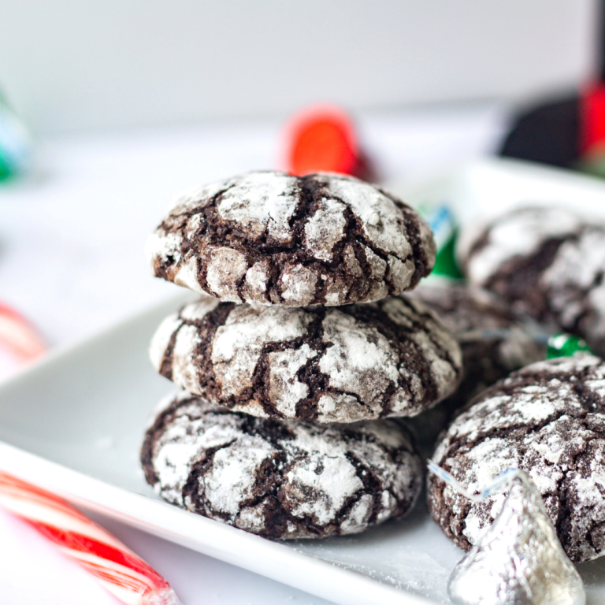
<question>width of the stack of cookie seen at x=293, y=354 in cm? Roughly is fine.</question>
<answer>5</answer>
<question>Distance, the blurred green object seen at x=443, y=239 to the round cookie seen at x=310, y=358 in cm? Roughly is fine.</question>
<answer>10</answer>
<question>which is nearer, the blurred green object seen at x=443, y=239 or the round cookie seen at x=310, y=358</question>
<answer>round cookie</answer>
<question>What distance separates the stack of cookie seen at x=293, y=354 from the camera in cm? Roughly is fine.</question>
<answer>18</answer>
